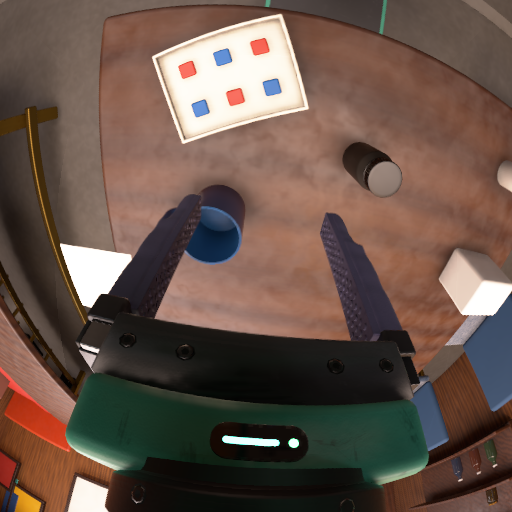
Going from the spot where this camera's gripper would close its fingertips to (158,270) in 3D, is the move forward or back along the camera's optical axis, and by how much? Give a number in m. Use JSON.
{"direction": "back", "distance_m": 0.070}

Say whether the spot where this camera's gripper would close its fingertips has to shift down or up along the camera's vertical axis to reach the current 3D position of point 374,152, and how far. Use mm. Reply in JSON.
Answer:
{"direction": "up", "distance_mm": 102}

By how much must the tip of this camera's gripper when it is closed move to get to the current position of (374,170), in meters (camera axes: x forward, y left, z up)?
(0.098, -0.133, 0.072)

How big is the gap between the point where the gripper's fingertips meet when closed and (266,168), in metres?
0.234

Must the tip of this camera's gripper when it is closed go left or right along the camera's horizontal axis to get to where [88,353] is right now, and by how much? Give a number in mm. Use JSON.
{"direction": "left", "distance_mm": 54}

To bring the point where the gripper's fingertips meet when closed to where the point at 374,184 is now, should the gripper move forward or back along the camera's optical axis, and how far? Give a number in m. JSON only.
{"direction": "forward", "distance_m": 0.107}

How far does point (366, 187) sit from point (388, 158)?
49 mm

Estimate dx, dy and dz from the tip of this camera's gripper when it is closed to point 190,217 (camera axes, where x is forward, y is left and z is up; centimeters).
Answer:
(-3.0, 4.0, -0.6)

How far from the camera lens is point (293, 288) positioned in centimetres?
50.8

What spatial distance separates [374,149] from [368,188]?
0.200 feet

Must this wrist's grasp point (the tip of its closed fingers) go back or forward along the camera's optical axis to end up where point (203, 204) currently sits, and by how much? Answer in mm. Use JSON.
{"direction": "forward", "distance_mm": 152}

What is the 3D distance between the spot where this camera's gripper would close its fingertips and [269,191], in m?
0.242

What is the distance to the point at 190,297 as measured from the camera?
53.7 centimetres

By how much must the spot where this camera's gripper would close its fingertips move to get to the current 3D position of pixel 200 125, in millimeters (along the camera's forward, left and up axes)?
(153, 82, 154)

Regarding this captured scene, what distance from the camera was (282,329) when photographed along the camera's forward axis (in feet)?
1.913

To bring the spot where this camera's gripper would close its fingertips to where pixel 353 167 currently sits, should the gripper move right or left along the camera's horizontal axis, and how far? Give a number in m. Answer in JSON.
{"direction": "right", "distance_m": 0.124}

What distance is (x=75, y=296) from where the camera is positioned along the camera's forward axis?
1335mm

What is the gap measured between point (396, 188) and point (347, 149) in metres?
0.105

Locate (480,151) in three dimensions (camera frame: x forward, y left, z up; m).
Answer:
(0.313, -0.412, 0.192)

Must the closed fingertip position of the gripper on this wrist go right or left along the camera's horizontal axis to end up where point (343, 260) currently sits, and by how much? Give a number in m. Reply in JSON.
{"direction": "right", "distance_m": 0.039}
